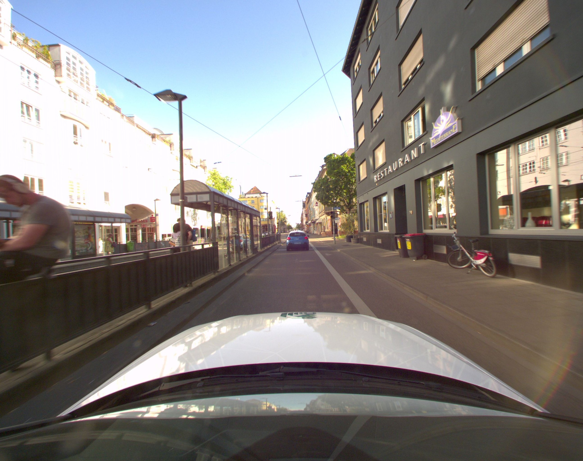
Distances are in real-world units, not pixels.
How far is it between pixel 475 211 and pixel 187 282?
8.04 meters

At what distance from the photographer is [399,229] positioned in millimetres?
11709

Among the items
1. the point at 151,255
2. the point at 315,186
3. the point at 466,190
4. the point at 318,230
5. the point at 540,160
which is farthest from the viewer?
the point at 318,230

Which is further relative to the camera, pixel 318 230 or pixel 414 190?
pixel 318 230

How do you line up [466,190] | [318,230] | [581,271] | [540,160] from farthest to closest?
[318,230] > [540,160] > [466,190] > [581,271]

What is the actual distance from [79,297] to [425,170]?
411 inches

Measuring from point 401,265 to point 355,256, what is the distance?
326 cm

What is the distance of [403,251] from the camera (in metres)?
9.62

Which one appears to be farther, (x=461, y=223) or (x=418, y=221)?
(x=418, y=221)

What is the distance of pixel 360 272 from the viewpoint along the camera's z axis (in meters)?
7.51

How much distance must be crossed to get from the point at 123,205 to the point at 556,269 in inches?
1309

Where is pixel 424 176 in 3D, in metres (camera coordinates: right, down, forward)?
(5.42, -2.18, 9.17)

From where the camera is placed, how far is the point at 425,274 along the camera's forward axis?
6383mm

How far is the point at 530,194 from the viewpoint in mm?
9325

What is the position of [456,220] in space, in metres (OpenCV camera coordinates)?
(5.31, -0.28, 7.20)

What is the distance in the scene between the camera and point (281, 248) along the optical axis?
18078mm

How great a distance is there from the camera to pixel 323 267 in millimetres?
8699

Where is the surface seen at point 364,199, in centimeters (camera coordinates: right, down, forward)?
(529, -223, 1672)

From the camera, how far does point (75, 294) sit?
245 cm

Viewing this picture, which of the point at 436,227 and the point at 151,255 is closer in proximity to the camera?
the point at 151,255

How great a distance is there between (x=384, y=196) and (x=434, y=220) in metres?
5.64

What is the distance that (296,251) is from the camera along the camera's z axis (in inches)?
611

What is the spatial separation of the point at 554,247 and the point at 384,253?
679 centimetres
